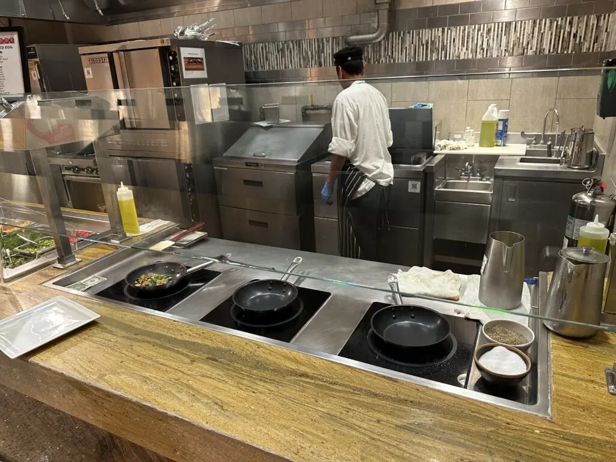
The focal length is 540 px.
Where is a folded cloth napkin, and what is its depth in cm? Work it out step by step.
Pixel: (430, 283)
Edge pixels: (396, 276), (461, 287)
Apparent size = sqrt((461 - 396)**2 + (287 - 276)**2) = 66 px
Actual size ~ 17.6 cm
Depth = focal length * actual size / apparent size = 540 * 17.6 / 66 = 144.0 cm
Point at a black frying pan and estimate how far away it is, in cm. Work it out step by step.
Pixel: (166, 271)
Edge pixels: (126, 281), (222, 257)
Apparent size = sqrt((222 - 126)**2 + (281 - 257)**2) = 99 px
Actual size ~ 33.9 cm
Depth = focal length * actual size / apparent size = 540 * 33.9 / 99 = 184.9 cm
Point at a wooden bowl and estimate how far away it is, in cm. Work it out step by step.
Pixel: (496, 376)
Edge pixels: (474, 358), (527, 375)
Apparent size = sqrt((527 - 474)**2 + (375 - 358)**2) = 56 px
Actual size ~ 12.8 cm
Depth = focal length * actual size / apparent size = 540 * 12.8 / 56 = 123.4 cm
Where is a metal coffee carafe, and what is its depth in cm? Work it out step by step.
Pixel: (575, 291)
Edge pixels: (567, 335), (586, 246)
Apparent size = sqrt((586 - 567)**2 + (335 - 246)**2) = 91 px
Actual size ~ 21.4 cm
Depth = focal length * actual size / apparent size = 540 * 21.4 / 91 = 127.0 cm
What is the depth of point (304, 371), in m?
1.355
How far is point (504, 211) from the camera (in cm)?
154.7
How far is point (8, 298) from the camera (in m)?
1.725
